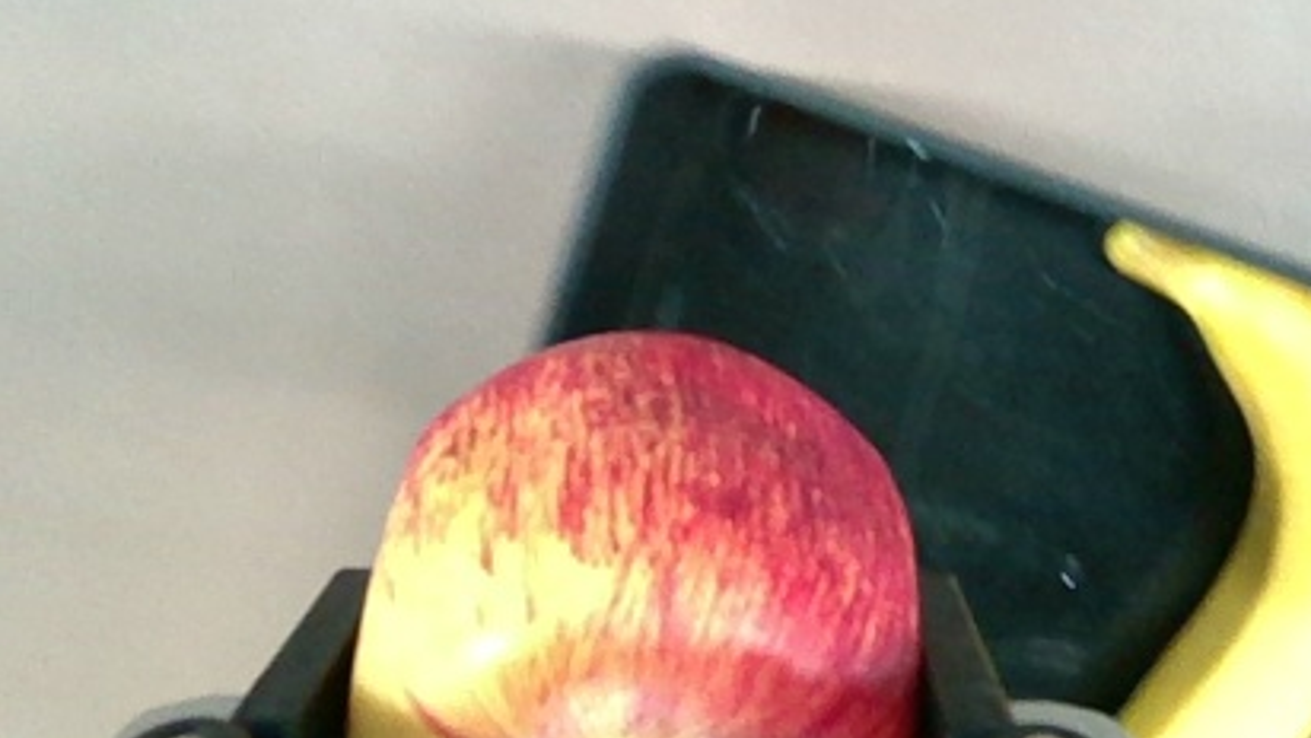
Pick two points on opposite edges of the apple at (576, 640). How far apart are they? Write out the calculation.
Real span: about 5.7 cm
Edges: (361, 640), (918, 640)
Span in pixels = 918 - 361 = 557 px
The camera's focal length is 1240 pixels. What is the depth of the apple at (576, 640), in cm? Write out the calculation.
Depth = focal length * real span / span in pixels = 1240 * 5.7 / 557 = 12.7 cm
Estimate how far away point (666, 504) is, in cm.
12.4
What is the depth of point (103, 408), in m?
0.408
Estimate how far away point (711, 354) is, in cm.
15.6
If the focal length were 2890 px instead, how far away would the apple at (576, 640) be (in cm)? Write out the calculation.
Depth = focal length * real span / span in pixels = 2890 * 5.7 / 557 = 29.6 cm
